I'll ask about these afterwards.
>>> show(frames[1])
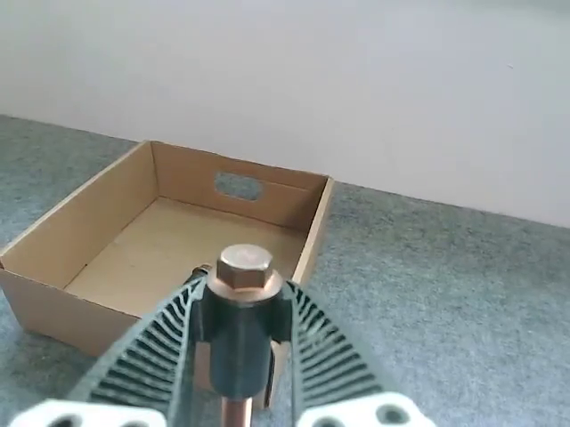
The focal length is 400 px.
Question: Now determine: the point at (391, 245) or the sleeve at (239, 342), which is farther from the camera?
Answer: The point at (391, 245), it's more distant.

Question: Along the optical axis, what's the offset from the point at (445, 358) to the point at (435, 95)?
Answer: 9.8 cm, approximately.

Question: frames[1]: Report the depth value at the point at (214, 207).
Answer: The depth is 42.3 cm.

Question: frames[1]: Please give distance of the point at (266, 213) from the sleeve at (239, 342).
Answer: 29.2 cm or so.

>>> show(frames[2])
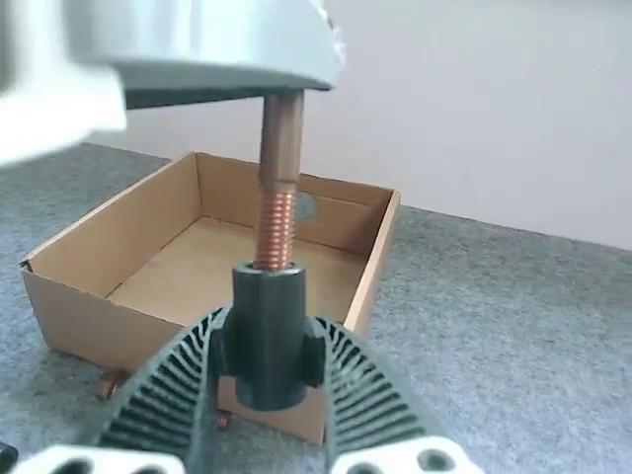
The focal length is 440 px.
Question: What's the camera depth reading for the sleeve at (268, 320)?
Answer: It's roughly 10.8 cm from the lens.

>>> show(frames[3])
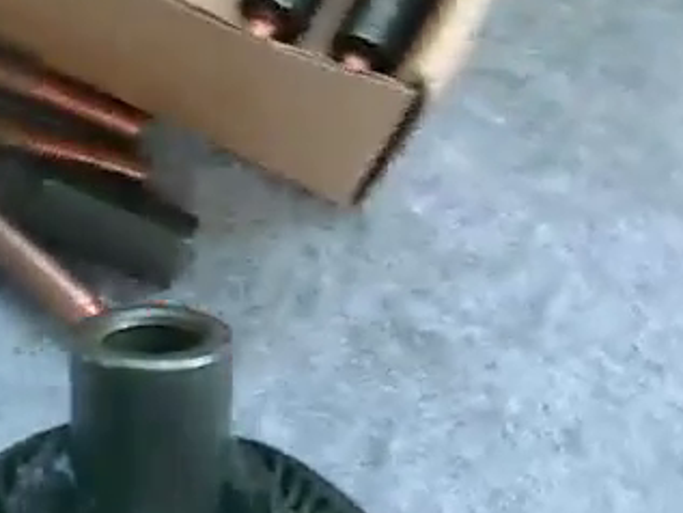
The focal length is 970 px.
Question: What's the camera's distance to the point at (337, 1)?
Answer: Approximately 24.5 cm.

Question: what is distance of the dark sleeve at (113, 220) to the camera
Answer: I'd estimate 21.8 cm.

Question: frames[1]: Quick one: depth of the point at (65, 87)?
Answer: Approximately 50.4 cm.

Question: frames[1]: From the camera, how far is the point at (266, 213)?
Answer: Estimated at 40.2 cm.

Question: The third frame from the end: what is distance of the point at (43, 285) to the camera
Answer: 24.9 cm.

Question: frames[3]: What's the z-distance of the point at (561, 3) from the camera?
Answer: It's about 25.8 cm away.

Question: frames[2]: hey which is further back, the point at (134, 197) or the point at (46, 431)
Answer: I think the point at (134, 197).

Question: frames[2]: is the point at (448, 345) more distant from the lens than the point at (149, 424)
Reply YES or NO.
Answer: YES.

